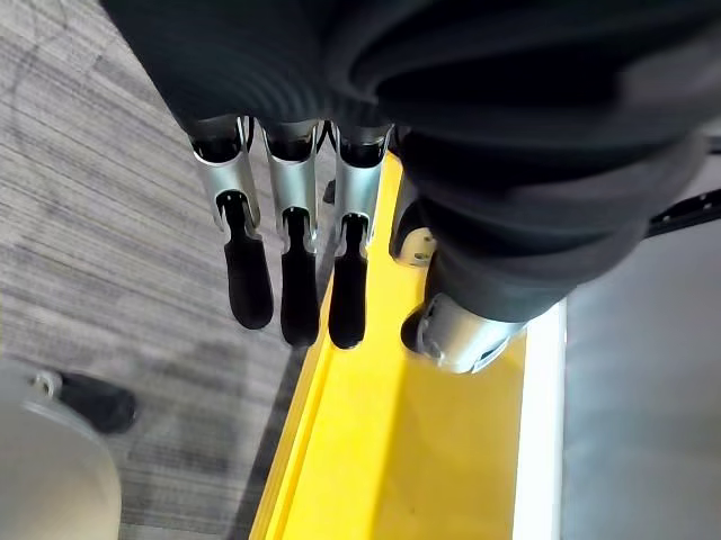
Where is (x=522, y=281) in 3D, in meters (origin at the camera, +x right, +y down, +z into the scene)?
(0.028, 0.000, 0.063)

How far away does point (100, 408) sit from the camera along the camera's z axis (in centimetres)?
50.5

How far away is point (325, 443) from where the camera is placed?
1.526 feet

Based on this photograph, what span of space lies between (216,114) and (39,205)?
2.072 ft

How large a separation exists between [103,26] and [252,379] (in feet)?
2.252

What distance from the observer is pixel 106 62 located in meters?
0.594

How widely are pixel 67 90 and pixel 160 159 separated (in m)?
0.164

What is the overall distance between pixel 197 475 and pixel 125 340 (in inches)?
9.68

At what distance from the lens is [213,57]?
0.206 feet

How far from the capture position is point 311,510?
0.438 meters

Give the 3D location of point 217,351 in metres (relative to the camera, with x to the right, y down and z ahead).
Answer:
(-0.266, 0.123, 0.604)

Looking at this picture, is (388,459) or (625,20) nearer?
(625,20)

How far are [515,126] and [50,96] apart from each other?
777mm

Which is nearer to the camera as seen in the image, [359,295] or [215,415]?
[359,295]

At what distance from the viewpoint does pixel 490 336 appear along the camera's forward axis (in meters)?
0.097

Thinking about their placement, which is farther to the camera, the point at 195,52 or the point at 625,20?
the point at 195,52

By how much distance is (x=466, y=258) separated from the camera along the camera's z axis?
0.065 meters

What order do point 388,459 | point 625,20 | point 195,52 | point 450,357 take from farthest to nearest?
point 388,459, point 450,357, point 195,52, point 625,20

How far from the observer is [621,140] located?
41 millimetres

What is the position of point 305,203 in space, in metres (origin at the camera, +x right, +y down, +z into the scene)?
(-0.027, -0.034, 0.146)

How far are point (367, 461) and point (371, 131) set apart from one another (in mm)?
494

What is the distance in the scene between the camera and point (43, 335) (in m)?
0.487

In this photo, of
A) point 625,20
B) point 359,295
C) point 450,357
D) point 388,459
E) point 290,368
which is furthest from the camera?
point 290,368
